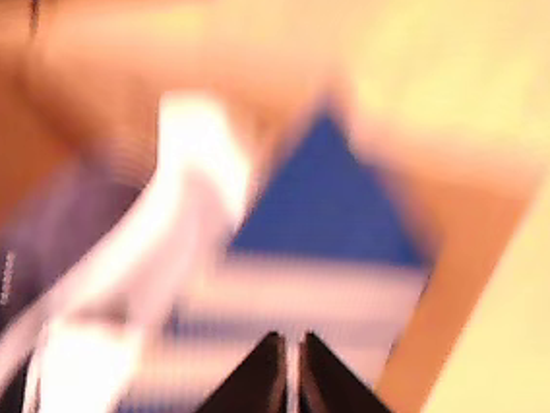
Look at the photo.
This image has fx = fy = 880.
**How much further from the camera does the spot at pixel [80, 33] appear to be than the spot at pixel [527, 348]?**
The spot at pixel [80, 33] is 21.1cm farther back.

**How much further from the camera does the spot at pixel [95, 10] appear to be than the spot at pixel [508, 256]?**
The spot at pixel [95, 10] is 19.5cm farther back.

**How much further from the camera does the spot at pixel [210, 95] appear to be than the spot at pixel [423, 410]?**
The spot at pixel [210, 95] is 13.0cm farther back.

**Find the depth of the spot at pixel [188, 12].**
It's 47.0cm away.

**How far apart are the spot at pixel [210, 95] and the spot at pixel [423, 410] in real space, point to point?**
That's roughly 19.6cm.

